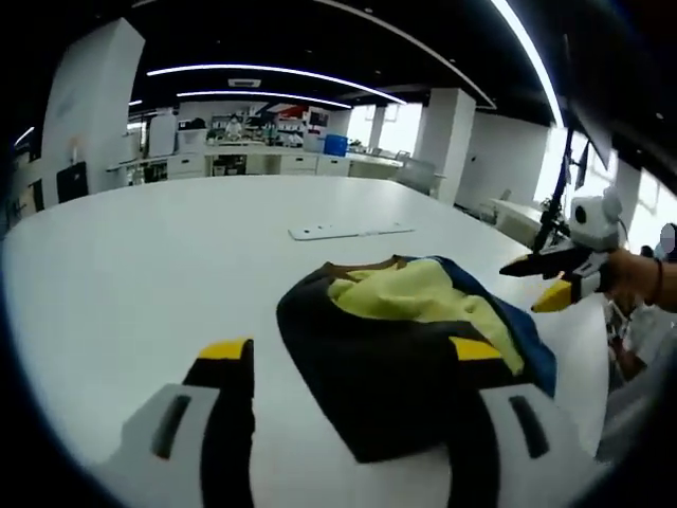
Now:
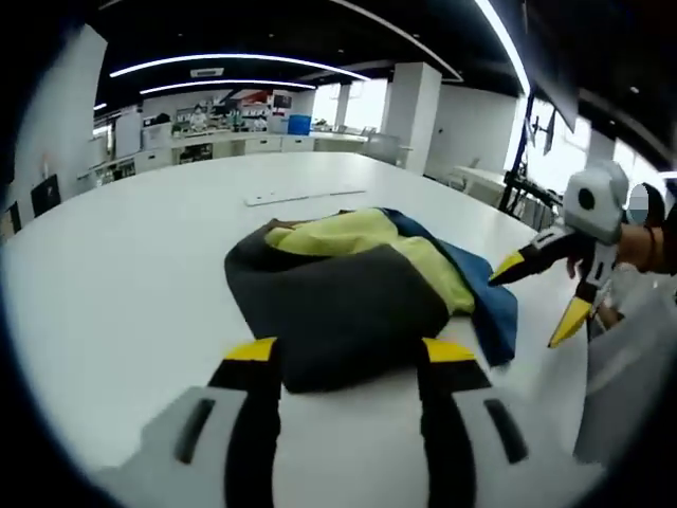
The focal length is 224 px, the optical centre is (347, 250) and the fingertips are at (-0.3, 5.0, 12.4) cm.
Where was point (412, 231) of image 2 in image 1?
[469, 287]
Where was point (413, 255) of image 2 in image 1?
[475, 320]
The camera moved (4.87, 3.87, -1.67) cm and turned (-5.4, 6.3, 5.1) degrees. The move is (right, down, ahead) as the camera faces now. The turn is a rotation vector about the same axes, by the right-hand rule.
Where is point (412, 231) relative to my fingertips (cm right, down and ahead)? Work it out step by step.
Match in image 1: (469, 287)
Lens distortion: too large to triangulate
Estimated depth: about 32.5 cm
Right of the camera: about 9.8 cm
Down from the camera: about -2.8 cm
From the fingertips = (right, down, depth) - fingertips = (9.8, -2.8, 32.5) - (-0.3, 5.0, 12.4) = (10.1, -7.8, 20.1) cm
Is that point where the fingertips would close? no
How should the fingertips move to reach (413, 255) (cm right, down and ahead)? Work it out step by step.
Match in image 1: (475, 320)
Lens distortion: too large to triangulate
Estimated depth: about 18.0 cm
Right of the camera: about 5.5 cm
Down from the camera: about 0.5 cm
From the fingertips = (right, down, depth) - fingertips = (5.5, 0.5, 18.0) - (-0.3, 5.0, 12.4) = (5.8, -4.5, 5.6) cm
Is that point where the fingertips would close? no
